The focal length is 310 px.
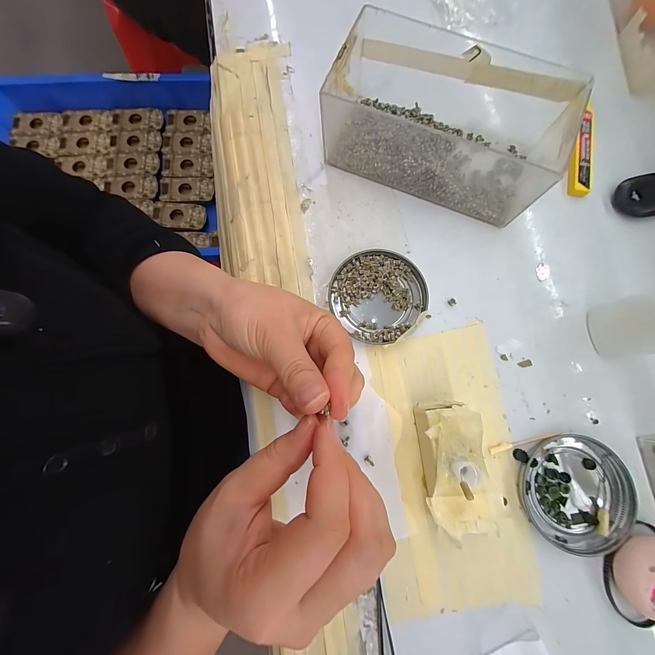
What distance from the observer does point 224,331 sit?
0.187 meters

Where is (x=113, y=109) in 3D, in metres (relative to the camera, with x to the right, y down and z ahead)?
(-0.431, -0.440, 0.623)

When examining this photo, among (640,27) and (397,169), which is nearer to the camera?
(397,169)

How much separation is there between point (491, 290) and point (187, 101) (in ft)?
2.265

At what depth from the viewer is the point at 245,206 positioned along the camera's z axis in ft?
0.895

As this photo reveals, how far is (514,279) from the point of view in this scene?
0.868 ft

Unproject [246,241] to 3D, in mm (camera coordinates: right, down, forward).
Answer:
(-70, -75, 268)

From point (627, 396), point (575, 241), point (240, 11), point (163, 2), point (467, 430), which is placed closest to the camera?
point (467, 430)

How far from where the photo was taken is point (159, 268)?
0.229 meters

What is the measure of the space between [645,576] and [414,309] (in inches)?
9.04

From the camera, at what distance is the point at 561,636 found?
215mm

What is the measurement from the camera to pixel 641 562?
205 mm

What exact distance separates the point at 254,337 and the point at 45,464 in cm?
11.4

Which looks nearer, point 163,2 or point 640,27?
point 640,27

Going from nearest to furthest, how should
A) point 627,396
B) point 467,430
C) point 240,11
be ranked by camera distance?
point 467,430 → point 627,396 → point 240,11

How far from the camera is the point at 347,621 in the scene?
0.705ft

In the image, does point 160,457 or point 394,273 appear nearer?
point 160,457

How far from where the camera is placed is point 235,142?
0.286 meters

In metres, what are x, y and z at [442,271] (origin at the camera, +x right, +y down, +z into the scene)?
(0.100, -0.049, 0.267)

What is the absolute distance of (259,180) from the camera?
10.88 inches

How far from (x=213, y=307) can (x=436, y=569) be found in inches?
9.43

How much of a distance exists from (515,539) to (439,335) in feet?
0.519

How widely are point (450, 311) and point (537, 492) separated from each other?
0.492 feet
